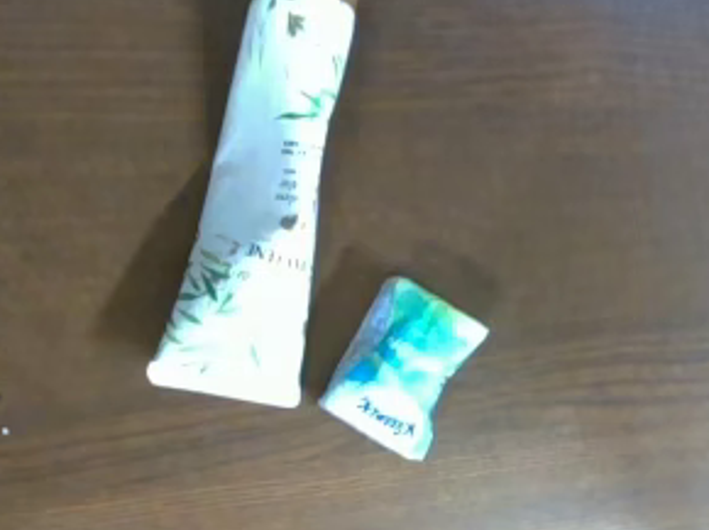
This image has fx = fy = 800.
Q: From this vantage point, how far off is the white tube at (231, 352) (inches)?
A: 13.9 inches
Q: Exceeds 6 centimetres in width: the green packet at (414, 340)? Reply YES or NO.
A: NO
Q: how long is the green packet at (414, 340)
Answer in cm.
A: 7.0 centimetres
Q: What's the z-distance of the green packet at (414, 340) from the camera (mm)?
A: 364 millimetres
